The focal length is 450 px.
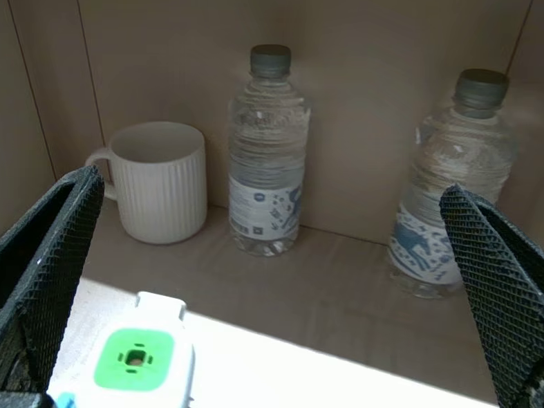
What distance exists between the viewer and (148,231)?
1.427 ft

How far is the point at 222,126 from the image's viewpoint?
1.481 feet

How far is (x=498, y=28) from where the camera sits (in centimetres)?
33.1

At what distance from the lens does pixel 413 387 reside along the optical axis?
32.7cm

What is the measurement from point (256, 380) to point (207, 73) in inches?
10.94

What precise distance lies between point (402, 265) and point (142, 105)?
0.30 metres

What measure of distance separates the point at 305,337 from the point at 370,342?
0.168 feet

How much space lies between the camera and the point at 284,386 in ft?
1.05

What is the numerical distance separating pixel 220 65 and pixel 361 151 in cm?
15.4

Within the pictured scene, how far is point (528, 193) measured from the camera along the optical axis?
1.219 feet

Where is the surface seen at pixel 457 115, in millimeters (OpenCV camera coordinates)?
(132, -64, 330)

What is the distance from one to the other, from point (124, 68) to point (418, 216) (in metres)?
0.32

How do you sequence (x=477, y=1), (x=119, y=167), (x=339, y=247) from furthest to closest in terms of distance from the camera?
(x=339, y=247)
(x=119, y=167)
(x=477, y=1)

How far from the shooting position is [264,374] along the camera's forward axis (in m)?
0.33

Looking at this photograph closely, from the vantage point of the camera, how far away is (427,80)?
1.203 ft

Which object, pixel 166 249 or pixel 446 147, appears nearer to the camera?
pixel 446 147

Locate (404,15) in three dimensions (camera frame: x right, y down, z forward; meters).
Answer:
(0.100, -0.143, 0.345)

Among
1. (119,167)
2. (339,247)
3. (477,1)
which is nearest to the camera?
(477,1)

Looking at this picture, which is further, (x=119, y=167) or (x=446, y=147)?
(x=119, y=167)

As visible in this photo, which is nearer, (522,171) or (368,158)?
(522,171)

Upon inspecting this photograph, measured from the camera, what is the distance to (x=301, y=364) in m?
0.34

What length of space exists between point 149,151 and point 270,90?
0.545 feet

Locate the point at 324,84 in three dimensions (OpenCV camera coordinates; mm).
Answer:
(45, -105, 394)
